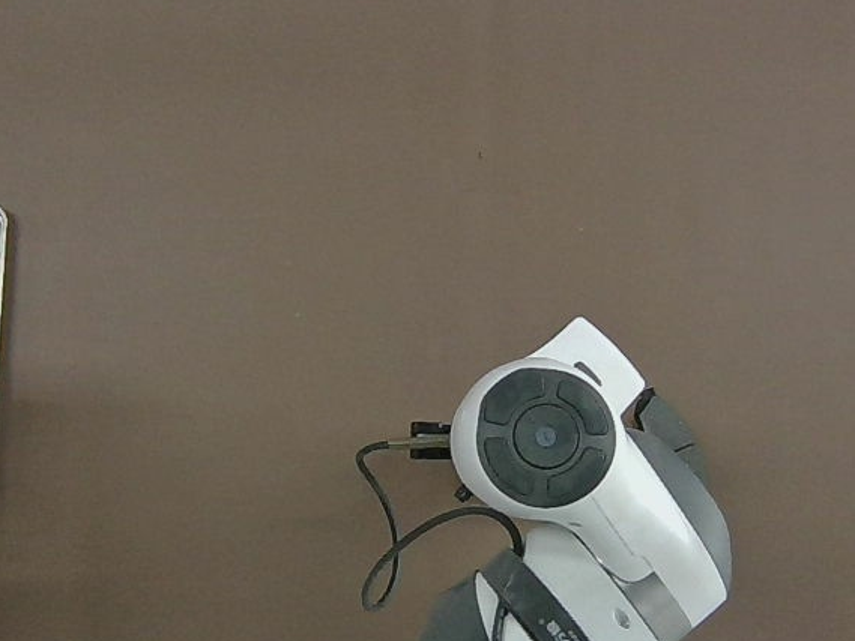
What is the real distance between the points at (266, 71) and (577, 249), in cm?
31.8
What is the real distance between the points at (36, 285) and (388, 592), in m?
0.398
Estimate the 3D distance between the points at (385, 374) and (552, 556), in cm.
36.0
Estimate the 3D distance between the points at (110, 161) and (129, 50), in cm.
10.4
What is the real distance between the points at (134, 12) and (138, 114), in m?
0.100
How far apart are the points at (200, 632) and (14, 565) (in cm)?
16.2
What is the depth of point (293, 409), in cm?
87.4
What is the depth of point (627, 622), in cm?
53.5
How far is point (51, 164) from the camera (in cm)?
89.4
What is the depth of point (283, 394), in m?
0.877
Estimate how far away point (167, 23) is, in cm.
92.3
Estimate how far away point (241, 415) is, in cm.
86.8
